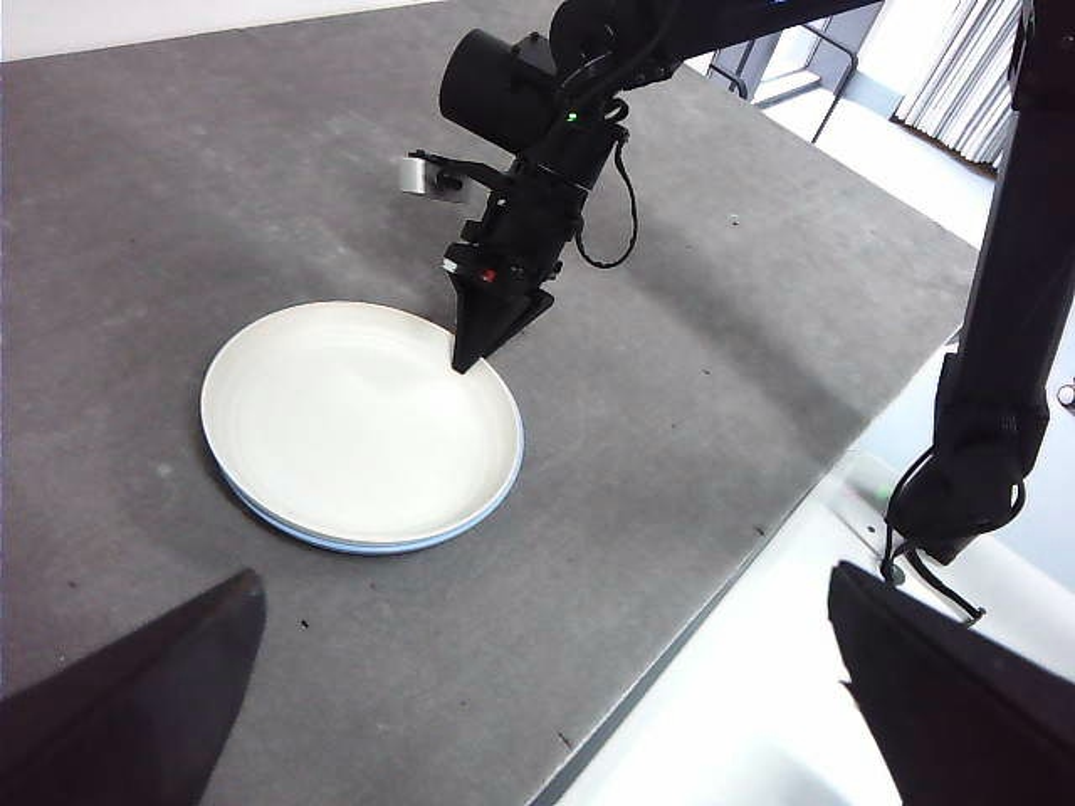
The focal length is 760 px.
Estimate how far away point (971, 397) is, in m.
0.523
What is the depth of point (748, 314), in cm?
74.5
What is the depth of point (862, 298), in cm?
82.1
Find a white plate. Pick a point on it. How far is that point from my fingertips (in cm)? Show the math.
Where the fingertips would meet: at (556, 587), depth ≈ 12.3 cm
White plate: at (348, 435), depth ≈ 52.0 cm
Forward = object depth − fingertip depth = 52.0 − 12.3 = 39.7 cm
Right of the fingertips ≈ -13.8 cm
Down from the fingertips ≈ -0.8 cm
Total distance = √(forward² + right² + down²) = √(39.7² + (-13.8)² + (-0.8)²) = 42.0 cm
